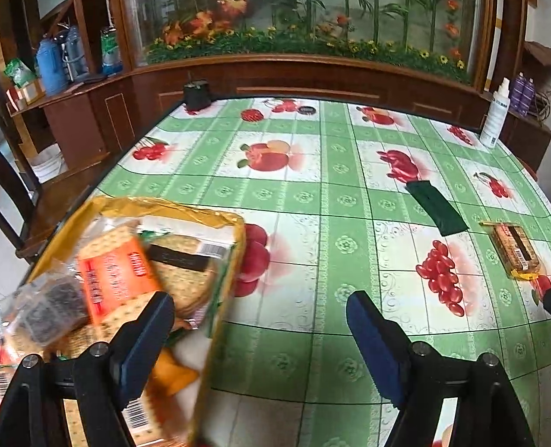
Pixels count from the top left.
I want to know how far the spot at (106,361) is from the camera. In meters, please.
The depth is 0.061 meters.

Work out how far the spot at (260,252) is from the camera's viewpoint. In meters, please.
0.259 meters, roughly.

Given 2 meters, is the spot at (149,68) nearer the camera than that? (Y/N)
Y

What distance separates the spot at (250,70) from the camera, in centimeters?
That's 106.2 centimeters.

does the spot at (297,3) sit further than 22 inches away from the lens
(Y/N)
Y

